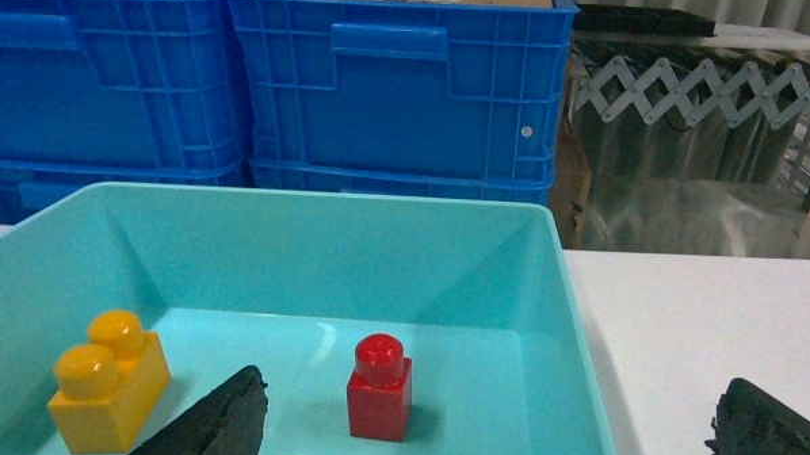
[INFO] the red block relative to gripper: Left 4 centimeters, then down 13 centimeters, then forward 14 centimeters.
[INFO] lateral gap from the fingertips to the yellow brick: Left 18 centimeters.
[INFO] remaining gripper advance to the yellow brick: 13 centimeters.
